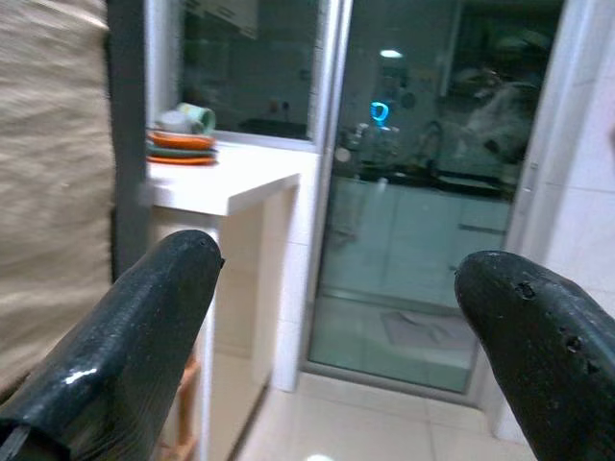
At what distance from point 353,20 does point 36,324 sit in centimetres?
103.7

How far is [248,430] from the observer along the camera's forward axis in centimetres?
108.5

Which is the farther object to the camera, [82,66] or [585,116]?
[585,116]

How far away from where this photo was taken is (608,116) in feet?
2.96

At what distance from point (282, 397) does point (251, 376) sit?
29.1 cm

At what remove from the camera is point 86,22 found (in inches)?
15.02

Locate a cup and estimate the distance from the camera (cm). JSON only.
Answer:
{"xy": [191, 116], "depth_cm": 93.7}

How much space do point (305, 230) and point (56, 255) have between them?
0.79 m

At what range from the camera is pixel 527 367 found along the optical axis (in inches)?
2.91

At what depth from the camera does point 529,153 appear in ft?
3.45

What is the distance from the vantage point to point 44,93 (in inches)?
13.70

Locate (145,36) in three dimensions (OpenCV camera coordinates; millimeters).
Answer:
(-194, -228, 464)

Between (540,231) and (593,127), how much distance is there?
28.1 cm

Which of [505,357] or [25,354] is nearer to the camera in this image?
[505,357]

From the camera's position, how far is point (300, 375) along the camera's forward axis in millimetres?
1329

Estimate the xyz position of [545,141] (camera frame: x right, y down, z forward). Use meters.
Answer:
(0.629, -0.224, 1.021)

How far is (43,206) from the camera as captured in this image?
36.1 cm

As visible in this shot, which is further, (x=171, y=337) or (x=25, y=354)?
(x=25, y=354)
